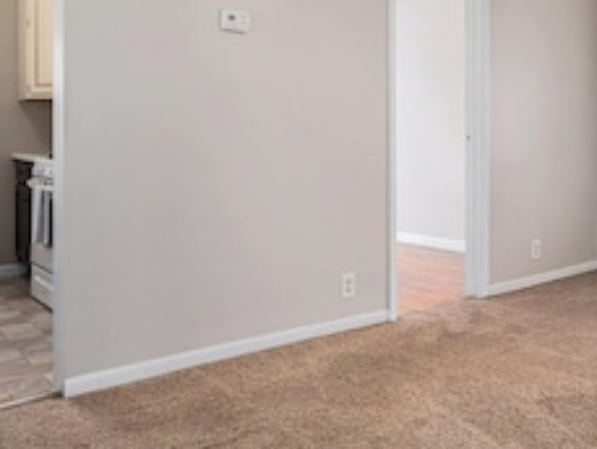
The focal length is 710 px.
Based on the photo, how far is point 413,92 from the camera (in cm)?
714

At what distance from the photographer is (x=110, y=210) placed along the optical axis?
3.27 m

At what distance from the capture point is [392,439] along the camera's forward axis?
2.65 m

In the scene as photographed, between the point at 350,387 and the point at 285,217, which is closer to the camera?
the point at 350,387

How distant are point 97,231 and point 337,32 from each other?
1.65 metres

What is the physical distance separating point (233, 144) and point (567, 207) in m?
2.93

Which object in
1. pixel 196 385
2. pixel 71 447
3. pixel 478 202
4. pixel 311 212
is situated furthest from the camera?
pixel 478 202

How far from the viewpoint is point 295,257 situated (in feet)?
12.7

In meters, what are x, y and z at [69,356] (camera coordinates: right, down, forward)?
(-0.92, 0.53, 3.22)

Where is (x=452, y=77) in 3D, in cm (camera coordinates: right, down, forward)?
(152, -144, 667)

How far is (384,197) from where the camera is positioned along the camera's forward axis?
4177 mm

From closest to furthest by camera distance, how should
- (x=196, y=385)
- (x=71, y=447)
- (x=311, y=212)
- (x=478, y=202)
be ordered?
1. (x=71, y=447)
2. (x=196, y=385)
3. (x=311, y=212)
4. (x=478, y=202)

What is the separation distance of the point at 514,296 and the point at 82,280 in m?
2.84

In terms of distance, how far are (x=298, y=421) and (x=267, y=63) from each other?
1.77 m

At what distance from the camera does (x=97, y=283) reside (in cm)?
326

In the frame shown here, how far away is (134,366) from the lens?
3387 mm

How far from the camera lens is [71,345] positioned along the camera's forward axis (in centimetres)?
322

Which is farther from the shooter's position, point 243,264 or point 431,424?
point 243,264

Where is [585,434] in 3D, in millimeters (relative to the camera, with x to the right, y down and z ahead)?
(1068, 769, 2578)

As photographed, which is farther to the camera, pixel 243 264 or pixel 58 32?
pixel 243 264

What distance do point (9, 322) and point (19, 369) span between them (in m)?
0.94

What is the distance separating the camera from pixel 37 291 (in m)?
5.01

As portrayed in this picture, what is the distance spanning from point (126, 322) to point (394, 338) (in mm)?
1412
